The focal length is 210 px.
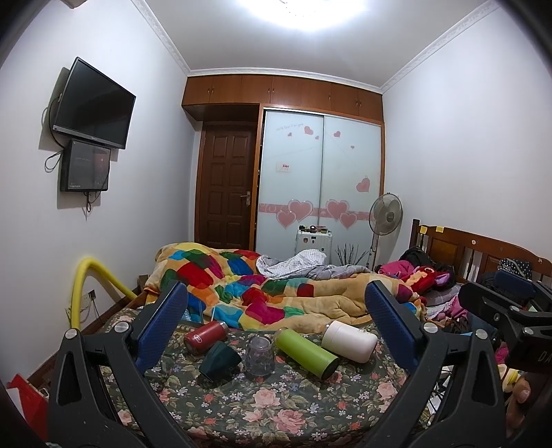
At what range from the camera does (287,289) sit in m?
1.003

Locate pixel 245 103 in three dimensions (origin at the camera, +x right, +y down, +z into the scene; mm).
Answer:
(-366, -1407, 2225)

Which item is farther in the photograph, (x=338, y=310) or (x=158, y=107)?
(x=158, y=107)

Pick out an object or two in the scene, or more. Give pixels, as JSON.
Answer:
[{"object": "ceiling light", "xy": [300, 14]}]

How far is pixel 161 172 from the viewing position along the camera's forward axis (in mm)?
2017

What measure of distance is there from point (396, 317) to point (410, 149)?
7.471 ft

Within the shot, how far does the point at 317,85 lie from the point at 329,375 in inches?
108.70

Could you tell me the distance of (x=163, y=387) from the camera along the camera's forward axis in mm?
305

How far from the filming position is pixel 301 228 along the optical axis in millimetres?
2222

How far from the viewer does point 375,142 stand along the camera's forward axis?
7.622 ft

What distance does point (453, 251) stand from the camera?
109.4 cm

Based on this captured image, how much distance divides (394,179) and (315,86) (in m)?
1.474

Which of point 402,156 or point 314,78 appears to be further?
point 314,78

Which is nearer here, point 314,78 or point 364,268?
point 364,268

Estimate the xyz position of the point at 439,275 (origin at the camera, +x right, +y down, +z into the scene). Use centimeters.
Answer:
(98.9, 32.5, 97.6)

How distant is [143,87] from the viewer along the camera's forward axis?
1.310 meters

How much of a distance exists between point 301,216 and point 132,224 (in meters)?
1.774

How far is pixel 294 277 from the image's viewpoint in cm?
111.2
